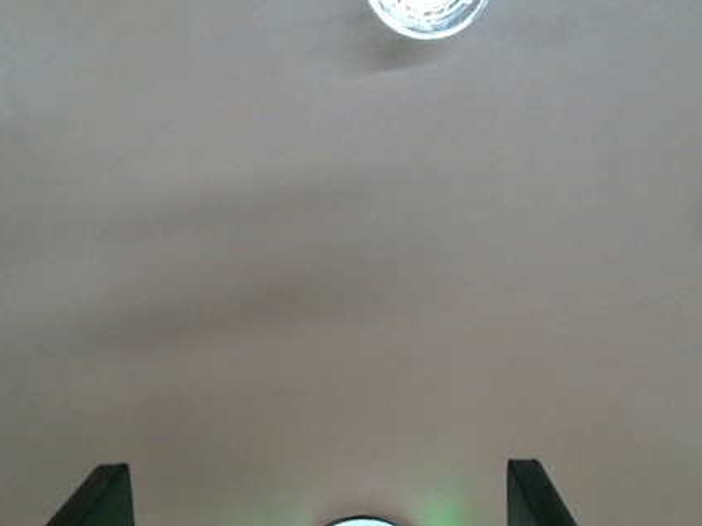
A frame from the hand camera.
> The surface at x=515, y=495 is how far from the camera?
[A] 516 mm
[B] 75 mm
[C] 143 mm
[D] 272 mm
[C]
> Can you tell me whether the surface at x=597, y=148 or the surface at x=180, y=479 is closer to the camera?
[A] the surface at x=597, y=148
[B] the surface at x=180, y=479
[A]
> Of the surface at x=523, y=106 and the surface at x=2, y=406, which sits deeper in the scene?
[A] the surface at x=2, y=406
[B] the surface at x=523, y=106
[A]
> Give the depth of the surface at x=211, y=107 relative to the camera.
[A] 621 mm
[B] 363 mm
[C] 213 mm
[A]
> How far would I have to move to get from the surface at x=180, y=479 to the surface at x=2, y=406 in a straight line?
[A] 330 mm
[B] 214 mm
[B]
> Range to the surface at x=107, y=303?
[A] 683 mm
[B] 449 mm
[A]
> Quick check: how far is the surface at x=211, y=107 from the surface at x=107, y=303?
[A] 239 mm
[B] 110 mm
[A]
